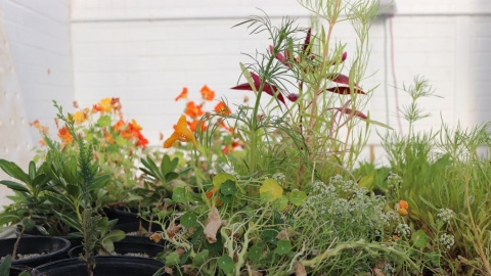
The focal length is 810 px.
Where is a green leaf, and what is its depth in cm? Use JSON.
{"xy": [69, 221], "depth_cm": 139.6}
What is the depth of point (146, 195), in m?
1.714
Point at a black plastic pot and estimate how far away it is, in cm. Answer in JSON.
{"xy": [126, 248], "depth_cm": 144.0}
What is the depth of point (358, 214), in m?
1.219
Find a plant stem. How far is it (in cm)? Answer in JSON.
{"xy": [16, 244], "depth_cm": 137.1}
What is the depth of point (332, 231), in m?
1.180
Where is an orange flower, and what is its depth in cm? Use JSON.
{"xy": [181, 134], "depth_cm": 132.8}
